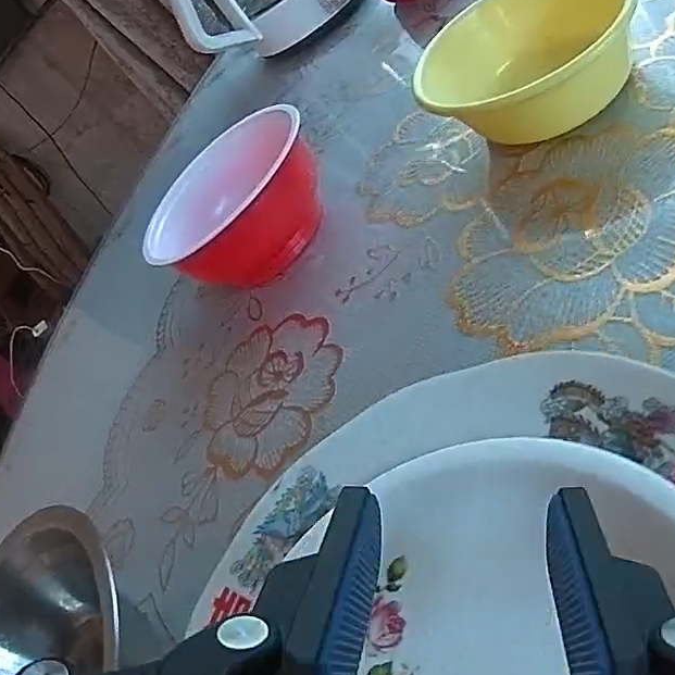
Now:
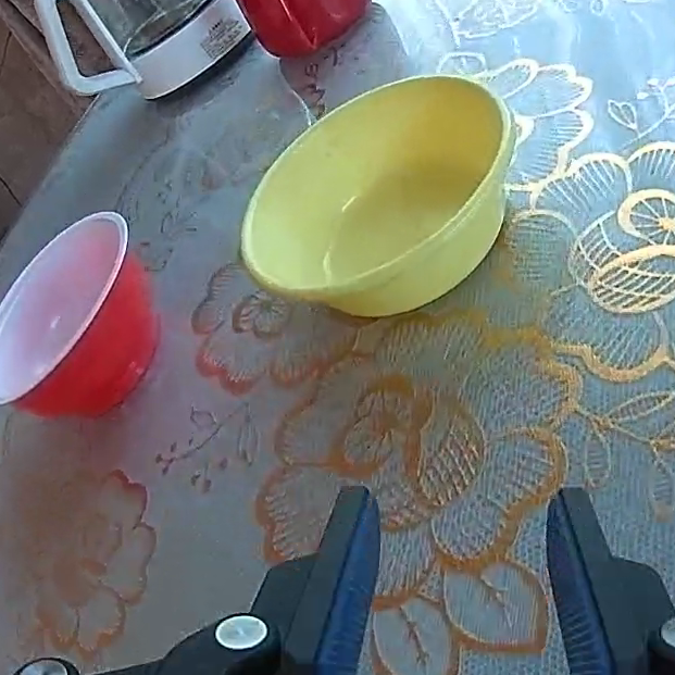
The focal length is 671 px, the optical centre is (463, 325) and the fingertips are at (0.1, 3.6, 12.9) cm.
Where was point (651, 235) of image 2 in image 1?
out of view
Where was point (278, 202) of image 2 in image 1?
[440, 70]
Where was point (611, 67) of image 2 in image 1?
out of view
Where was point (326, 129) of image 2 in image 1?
[475, 12]
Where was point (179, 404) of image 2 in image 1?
[354, 249]
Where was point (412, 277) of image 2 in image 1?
[573, 87]
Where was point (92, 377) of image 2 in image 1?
[260, 245]
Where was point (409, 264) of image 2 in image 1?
[571, 72]
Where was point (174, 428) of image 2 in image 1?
[351, 267]
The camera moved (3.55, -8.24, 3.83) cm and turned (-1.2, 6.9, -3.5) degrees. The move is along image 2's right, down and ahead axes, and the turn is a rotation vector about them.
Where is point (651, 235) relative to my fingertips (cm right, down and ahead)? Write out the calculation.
Match in image 1: out of view, so can't triangulate
Estimated depth ≈ 22.4 cm
Right of the camera ≈ 6.5 cm
Down from the camera ≈ -3.1 cm
From the fingertips = (right, down, depth) − fingertips = (6.5, -3.1, 22.4) − (0.1, 3.6, 12.9) = (6.4, -6.7, 9.5) cm
Would the fingertips close on that exact spot? no
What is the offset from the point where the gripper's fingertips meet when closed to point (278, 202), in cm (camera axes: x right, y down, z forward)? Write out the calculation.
Match in image 1: (440, 70)
Lens distortion: too large to triangulate
Estimated depth ≈ 26.3 cm
Right of the camera ≈ -7.5 cm
Down from the camera ≈ -5.0 cm
From the fingertips = (right, down, depth) − fingertips = (-7.5, -5.0, 26.3) − (0.1, 3.6, 12.9) = (-7.6, -8.6, 13.4) cm
Would the fingertips close on that exact spot? no
